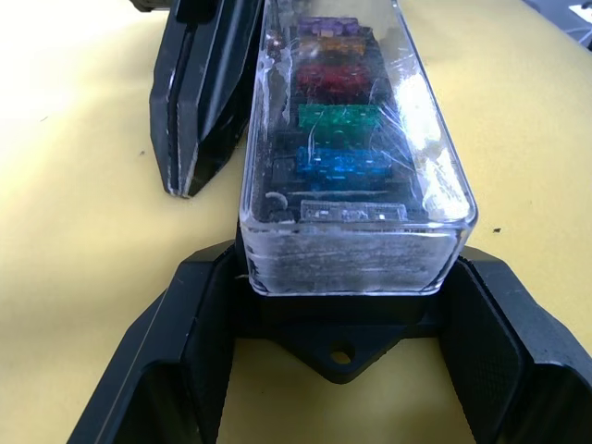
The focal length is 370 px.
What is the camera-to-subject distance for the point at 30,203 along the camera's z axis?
12.3 cm

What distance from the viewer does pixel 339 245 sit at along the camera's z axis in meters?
0.066

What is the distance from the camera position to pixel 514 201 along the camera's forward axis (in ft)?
0.388

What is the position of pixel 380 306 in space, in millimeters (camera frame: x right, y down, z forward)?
(18, 18, 77)

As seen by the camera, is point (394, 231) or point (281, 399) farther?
point (281, 399)

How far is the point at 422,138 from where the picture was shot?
0.079m

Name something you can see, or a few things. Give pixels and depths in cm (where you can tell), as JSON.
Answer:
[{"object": "clear cover", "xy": [420, 139]}, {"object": "fuse box", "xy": [356, 269], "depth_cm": 7.0}]

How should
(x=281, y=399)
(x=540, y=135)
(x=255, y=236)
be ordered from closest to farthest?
(x=255, y=236) < (x=281, y=399) < (x=540, y=135)

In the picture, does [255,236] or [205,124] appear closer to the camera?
[255,236]

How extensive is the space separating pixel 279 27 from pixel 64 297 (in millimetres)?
98

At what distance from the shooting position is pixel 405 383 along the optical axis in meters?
0.087

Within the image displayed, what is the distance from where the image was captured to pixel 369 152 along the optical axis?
7.7cm

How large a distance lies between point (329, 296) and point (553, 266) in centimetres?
7.2

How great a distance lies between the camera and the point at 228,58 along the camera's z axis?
10.8 centimetres

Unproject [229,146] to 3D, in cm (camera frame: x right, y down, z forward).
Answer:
(-2.2, -2.5, 12.0)

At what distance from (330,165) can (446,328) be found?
4.4cm

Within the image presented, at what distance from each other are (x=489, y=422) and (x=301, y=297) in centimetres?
4.1

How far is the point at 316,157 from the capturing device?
0.075 m
